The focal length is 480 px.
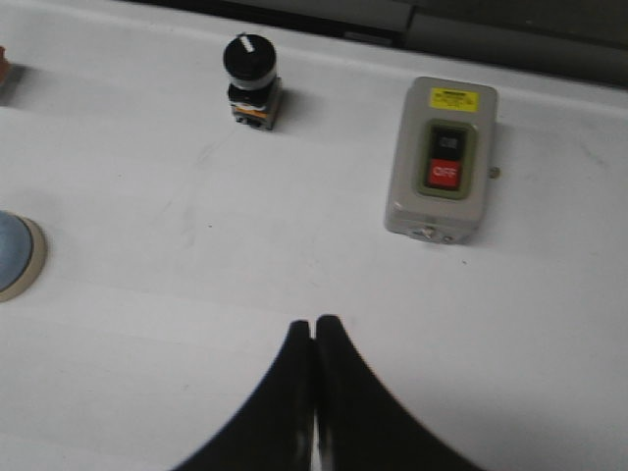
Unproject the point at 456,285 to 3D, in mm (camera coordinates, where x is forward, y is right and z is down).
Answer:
(339, 98, 42)

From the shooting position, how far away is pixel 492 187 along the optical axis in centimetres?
36.1

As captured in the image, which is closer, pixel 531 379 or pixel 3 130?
pixel 531 379

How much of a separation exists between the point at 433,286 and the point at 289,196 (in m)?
0.122

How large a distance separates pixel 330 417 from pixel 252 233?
27.6cm

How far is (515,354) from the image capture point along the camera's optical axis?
0.325 metres

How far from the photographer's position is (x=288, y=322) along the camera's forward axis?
332mm

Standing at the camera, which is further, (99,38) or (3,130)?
(99,38)

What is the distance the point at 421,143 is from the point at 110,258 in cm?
22.9

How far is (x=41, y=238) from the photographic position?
1.131ft

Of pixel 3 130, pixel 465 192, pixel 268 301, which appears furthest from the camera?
pixel 3 130

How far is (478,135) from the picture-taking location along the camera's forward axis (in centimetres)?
31.4

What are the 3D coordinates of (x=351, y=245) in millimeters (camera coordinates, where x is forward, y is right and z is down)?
(348, 25, 15)

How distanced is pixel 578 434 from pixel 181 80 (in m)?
0.378

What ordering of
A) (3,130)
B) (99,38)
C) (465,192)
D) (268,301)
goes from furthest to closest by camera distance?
(99,38) > (3,130) > (268,301) > (465,192)

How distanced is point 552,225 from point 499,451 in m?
0.160

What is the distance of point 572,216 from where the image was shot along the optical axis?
1.163 ft

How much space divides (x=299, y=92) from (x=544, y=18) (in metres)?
0.178

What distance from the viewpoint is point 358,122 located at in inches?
14.79

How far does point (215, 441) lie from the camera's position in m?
0.068

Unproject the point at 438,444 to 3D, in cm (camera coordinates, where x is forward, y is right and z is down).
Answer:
(6.6, 1.6, 3.0)

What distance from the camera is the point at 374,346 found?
328 mm

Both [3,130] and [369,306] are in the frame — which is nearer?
[369,306]
